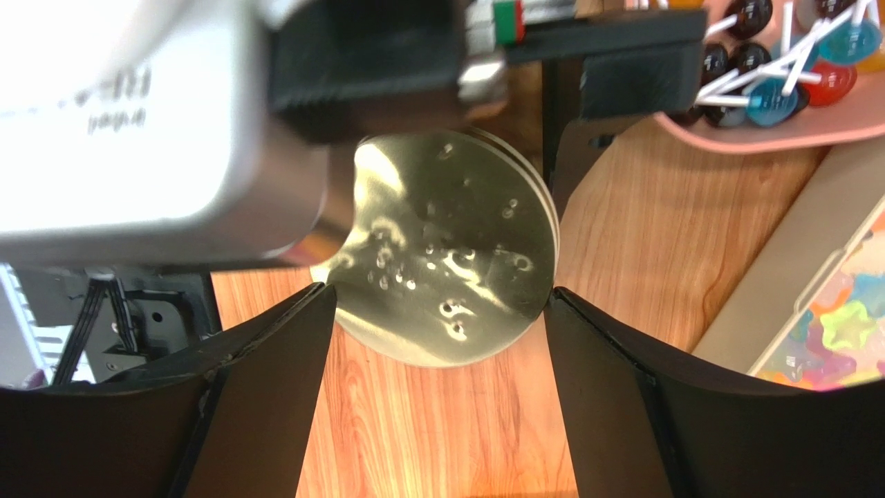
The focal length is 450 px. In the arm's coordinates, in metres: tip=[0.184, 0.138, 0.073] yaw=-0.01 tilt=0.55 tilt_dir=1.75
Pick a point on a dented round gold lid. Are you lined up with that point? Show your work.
Dented round gold lid: pixel (440, 270)
Where the gripper would land: (435, 299)
Offset right in the picture ≈ 0.003 m
Offset up in the picture ≈ 0.012 m
Picture right, in the arm's axes = (cos(yaw), sin(yaw)) = (cos(-0.01), sin(-0.01)) = (1.000, -0.010)
Picture up, in the arm's axes = (-sin(yaw), cos(yaw)) = (0.010, 1.000)
Move = offset right × picture right + offset up × picture up = 0.003 × (1.000, -0.010) + 0.012 × (0.010, 1.000) = (0.003, 0.012) m
New position = tip + move = (0.184, 0.138) + (0.003, 0.012) = (0.187, 0.150) m
Distance to move = √(0.003² + 0.012²) = 0.012 m
Lined up (within 0.02 m)? 0.012 < 0.02, so yes
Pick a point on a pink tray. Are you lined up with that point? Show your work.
Pink tray: pixel (849, 122)
Where the gripper would land: (435, 299)
Offset right in the picture ≈ 0.130 m
Offset up in the picture ≈ 0.055 m
Picture right, in the arm's axes = (cos(yaw), sin(yaw)) = (cos(-0.01), sin(-0.01)) = (1.000, -0.010)
Picture up, in the arm's axes = (-sin(yaw), cos(yaw)) = (0.010, 1.000)
Move = offset right × picture right + offset up × picture up = 0.130 × (1.000, -0.010) + 0.055 × (0.010, 1.000) = (0.131, 0.054) m
New position = tip + move = (0.184, 0.138) + (0.131, 0.054) = (0.315, 0.192) m
Distance to move = √(0.131² + 0.054²) = 0.142 m
Lined up (within 0.02 m)? 0.142 ≥ 0.02, so no
